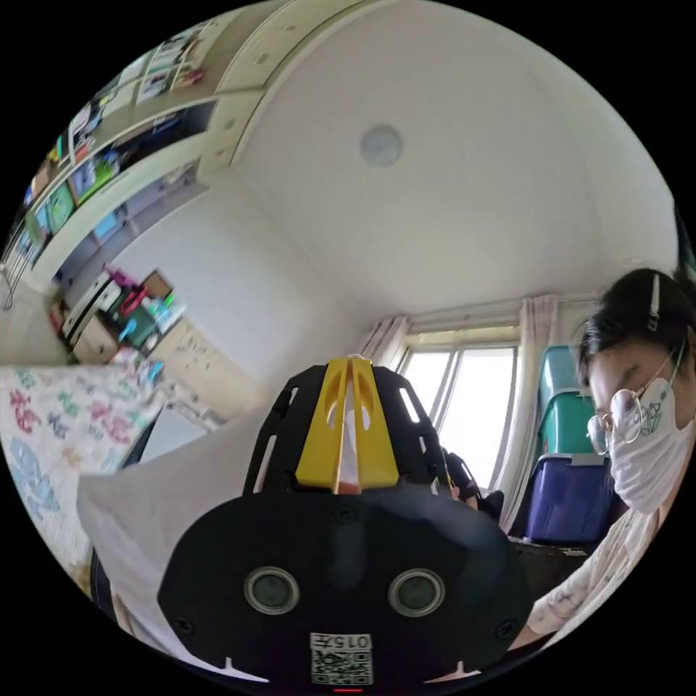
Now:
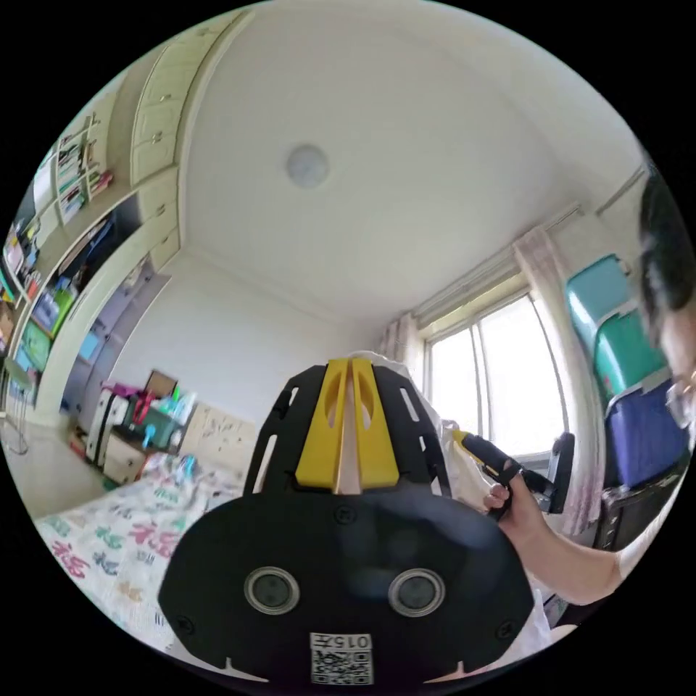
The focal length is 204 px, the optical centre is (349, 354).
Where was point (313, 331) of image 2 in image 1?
[314, 295]
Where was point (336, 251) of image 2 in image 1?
[367, 233]
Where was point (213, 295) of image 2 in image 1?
[238, 223]
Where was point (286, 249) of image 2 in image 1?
[323, 211]
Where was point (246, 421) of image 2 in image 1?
[221, 351]
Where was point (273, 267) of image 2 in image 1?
[304, 222]
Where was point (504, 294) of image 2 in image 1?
[495, 338]
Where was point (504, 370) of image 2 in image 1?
[466, 401]
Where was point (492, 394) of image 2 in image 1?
[447, 416]
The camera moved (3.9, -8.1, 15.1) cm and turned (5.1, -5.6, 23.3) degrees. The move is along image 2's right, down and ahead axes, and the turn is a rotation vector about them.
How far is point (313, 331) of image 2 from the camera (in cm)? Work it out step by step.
In image 1: (314, 295)
Lens distortion: small
Corrected for the turn = (314, 295) rotated by (-5.1, 5.6, -23.3) degrees = (318, 329)
Disparity in x = 318 − 313 = 5 px, too small to triangulate
Depth ≈ 375.4 cm
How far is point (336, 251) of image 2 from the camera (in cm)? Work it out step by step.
In image 1: (367, 233)
Lens distortion: too large to triangulate
Depth ≈ 280.3 cm
